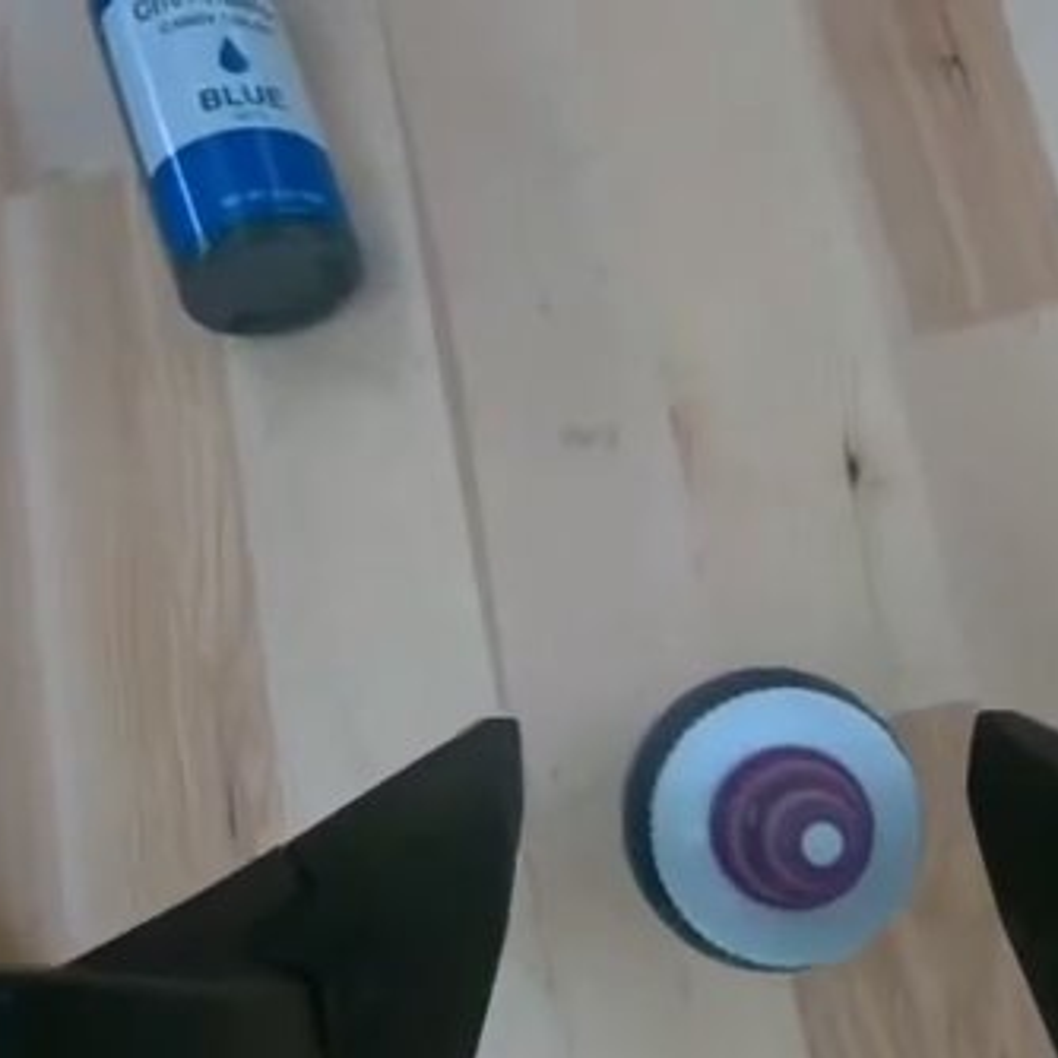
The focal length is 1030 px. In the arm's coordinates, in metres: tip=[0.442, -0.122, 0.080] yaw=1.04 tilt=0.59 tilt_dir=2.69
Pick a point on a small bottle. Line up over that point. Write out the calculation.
Small bottle: at (204, 68)
Spot straight below the gripper: (745, 792)
Error right in the image ≈ -0.097 m
Error up in the image ≈ 0.129 m
Image right, in the arm's axes = (cos(yaw), sin(yaw)) = (cos(1.04), sin(1.04)) = (0.506, 0.862)
Image up, in the arm's axes = (-sin(yaw), cos(yaw)) = (-0.862, 0.506)
Move = error right * image right + error up * image up = -0.097 * (0.506, 0.862) + 0.129 * (-0.862, 0.506) = (-0.160, -0.018) m
New position = tip + move = (0.442, -0.122) + (-0.160, -0.018) = (0.282, -0.140) m
Distance to move = sqrt((-0.160)^2 + (-0.018)^2) = 0.161 m
Lined up before the move (within 0.02 m)? 0.161 >= 0.02, so no
